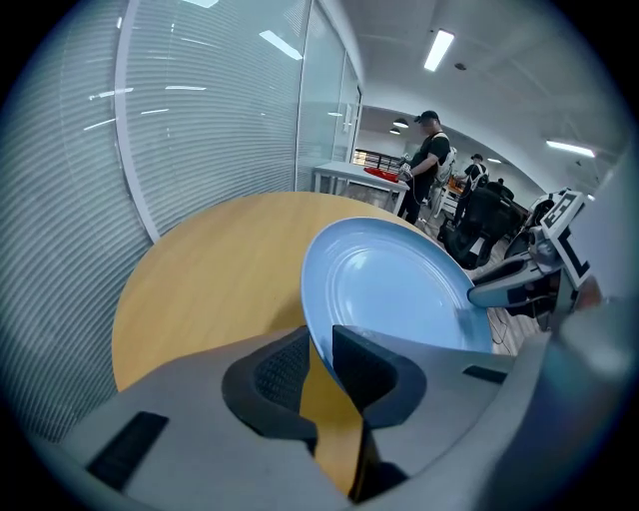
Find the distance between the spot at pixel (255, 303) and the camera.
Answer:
26.4 cm
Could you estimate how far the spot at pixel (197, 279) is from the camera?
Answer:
28.1 cm
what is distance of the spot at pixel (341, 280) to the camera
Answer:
14.9 cm
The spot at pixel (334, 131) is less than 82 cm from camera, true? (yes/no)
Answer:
no
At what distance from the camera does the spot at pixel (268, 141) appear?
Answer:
77.4 cm
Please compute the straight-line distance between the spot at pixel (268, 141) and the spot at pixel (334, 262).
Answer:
101.0 cm
